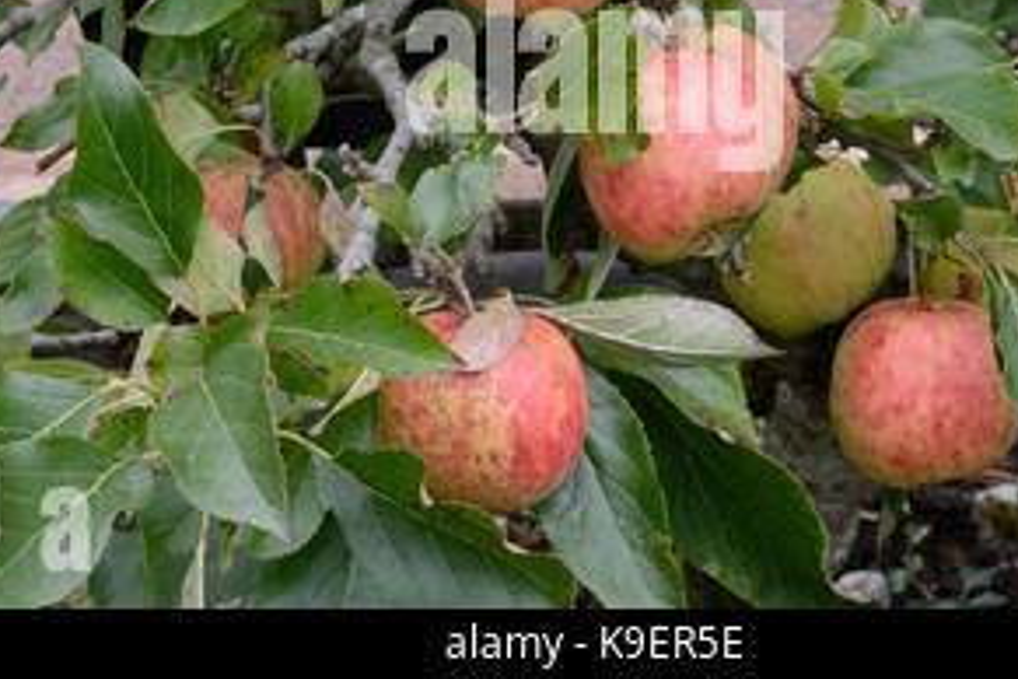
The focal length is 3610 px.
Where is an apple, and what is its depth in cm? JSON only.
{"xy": [694, 145], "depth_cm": 108.0}
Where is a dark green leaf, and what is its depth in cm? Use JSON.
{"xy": [428, 544], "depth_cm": 102.1}
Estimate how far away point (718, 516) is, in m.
1.170
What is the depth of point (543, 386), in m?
1.038
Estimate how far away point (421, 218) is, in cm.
104.4
